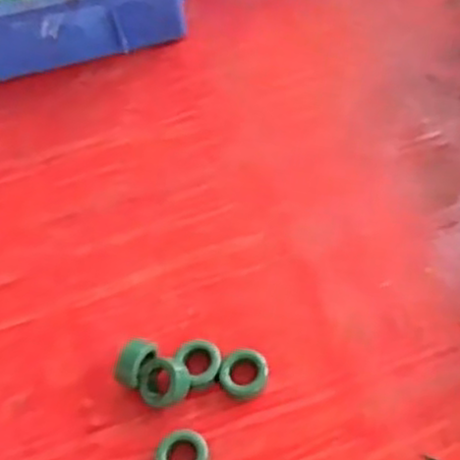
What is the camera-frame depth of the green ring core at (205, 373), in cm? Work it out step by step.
Opposite edges: (189, 341), (212, 383)
Real size across the view: about 3.1 cm
Size in pixels = sqrt((212 - 189)^2 + (383 - 341)^2) = 48 px
Focal length: about 730 px
Depth = focal length * real size / size in pixels = 730 * 3.1 / 48 = 47.1 cm
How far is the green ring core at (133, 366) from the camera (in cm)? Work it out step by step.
Opposite edges: (147, 340), (121, 384)
Real size across the view: about 3.2 cm
Size in pixels = sqrt((147 - 121)^2 + (384 - 340)^2) = 51 px
Depth = focal length * real size / size in pixels = 730 * 3.2 / 51 = 45.8 cm
